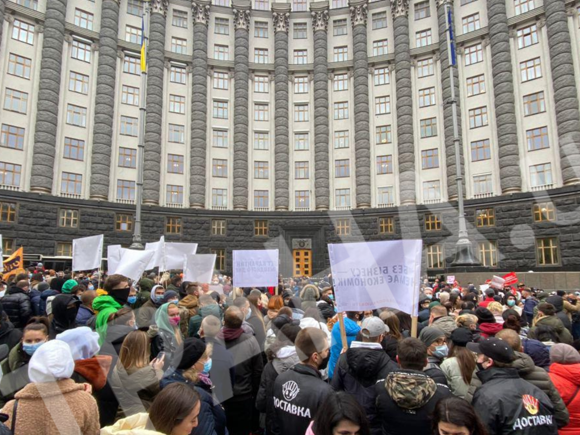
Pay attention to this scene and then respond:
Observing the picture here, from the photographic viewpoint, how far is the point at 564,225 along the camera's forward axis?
83.2ft

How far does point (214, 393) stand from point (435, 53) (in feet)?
114

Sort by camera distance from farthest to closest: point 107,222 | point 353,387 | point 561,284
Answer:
point 107,222 → point 561,284 → point 353,387

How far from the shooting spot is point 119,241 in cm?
2883

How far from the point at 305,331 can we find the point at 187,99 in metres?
33.0

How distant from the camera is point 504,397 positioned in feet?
9.96

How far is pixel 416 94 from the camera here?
32.7 meters

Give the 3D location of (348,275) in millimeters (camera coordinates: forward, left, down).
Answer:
(5595, -867, 864)

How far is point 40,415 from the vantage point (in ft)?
9.51

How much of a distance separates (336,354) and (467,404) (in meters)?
2.89

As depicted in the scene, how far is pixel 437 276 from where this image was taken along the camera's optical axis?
81.1 ft

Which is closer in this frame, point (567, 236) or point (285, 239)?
point (567, 236)

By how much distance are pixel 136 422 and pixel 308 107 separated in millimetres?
34767

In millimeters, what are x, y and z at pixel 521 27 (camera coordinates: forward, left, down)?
(29882, -17376, -14101)

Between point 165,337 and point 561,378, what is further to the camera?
point 165,337

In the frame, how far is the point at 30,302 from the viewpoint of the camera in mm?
6732

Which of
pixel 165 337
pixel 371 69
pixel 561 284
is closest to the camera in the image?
pixel 165 337

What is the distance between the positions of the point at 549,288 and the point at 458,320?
2350 cm

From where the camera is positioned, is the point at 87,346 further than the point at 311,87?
No

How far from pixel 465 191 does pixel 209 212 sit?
66.1 feet

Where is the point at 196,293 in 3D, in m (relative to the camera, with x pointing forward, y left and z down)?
(8.17, 1.99, 1.64)

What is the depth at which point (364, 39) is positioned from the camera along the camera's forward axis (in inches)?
1370

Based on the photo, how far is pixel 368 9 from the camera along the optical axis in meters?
35.7
